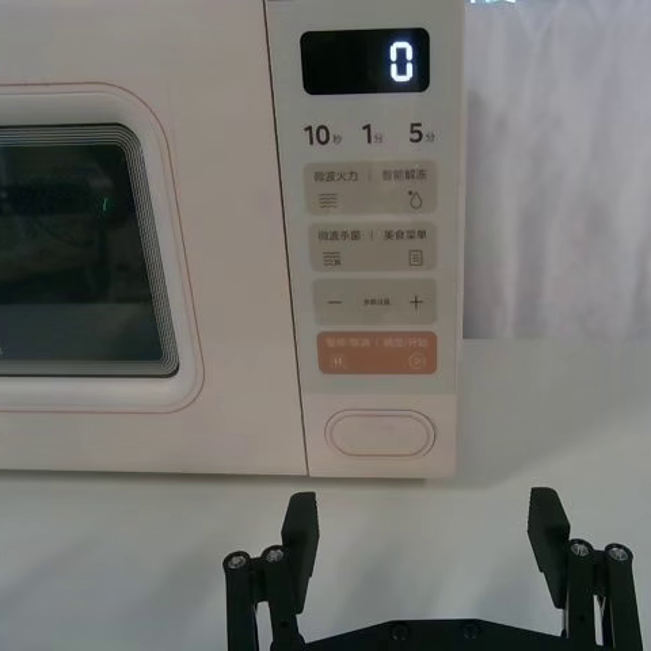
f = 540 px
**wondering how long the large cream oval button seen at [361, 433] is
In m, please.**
Somewhere around 0.057 m.

